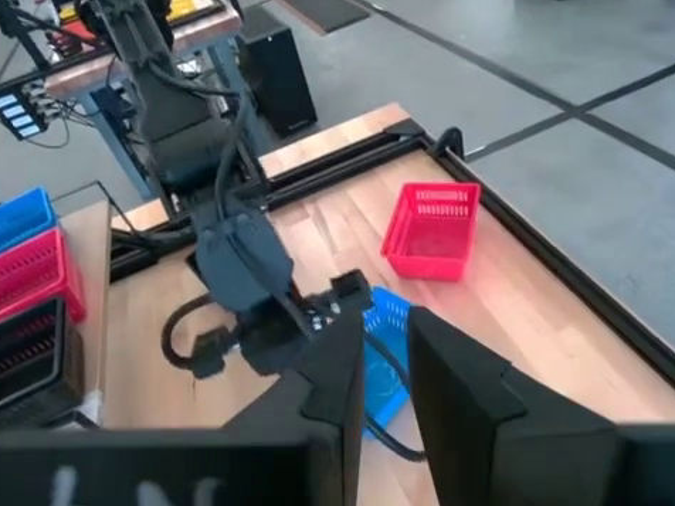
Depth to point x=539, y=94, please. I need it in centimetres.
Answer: approx. 228.7 cm
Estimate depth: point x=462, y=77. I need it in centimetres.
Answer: approx. 256.5 cm
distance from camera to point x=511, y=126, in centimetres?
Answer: approx. 214.2 cm
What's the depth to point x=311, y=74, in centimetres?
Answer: approx. 304.5 cm
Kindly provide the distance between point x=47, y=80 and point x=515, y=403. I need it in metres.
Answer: approx. 2.509 m
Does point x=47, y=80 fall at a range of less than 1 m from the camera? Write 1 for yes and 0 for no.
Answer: 0
